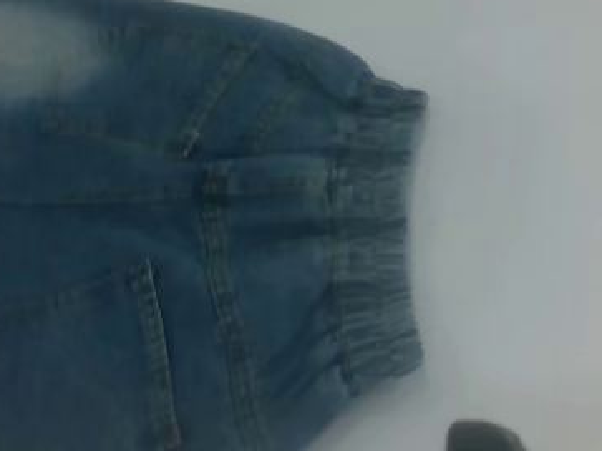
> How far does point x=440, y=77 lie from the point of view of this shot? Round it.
26 in
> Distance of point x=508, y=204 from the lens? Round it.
23 in
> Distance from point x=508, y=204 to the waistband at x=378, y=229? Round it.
3 in
